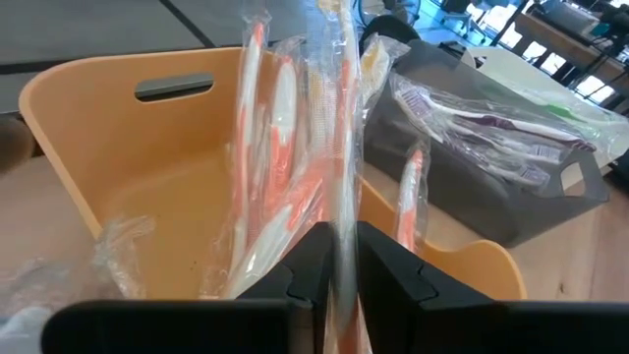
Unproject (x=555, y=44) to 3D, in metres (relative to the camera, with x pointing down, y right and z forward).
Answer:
(-0.618, 1.093, 1.438)

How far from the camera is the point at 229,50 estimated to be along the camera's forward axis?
183 mm

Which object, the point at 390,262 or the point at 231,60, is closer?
the point at 390,262

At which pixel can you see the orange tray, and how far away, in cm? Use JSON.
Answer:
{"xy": [118, 147], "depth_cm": 16.7}

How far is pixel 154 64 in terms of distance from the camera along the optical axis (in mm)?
158

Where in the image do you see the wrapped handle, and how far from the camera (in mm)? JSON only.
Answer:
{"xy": [344, 231], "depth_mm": 100}

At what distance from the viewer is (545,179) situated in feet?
0.931

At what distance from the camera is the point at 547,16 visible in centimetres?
154.3

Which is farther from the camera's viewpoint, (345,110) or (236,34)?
(236,34)

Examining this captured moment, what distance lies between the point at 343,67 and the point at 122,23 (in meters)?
2.282

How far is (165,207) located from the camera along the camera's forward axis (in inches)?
7.42

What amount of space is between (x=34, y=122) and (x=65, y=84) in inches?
1.06

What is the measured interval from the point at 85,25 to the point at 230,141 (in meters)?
2.130

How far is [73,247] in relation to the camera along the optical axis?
160 millimetres

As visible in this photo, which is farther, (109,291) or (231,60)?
(231,60)

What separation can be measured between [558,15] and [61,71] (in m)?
2.057

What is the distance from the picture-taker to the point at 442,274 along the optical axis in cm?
6.9

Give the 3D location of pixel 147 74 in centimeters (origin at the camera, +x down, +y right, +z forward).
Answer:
(-5.3, -8.4, 15.8)

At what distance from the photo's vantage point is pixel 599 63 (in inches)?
53.18
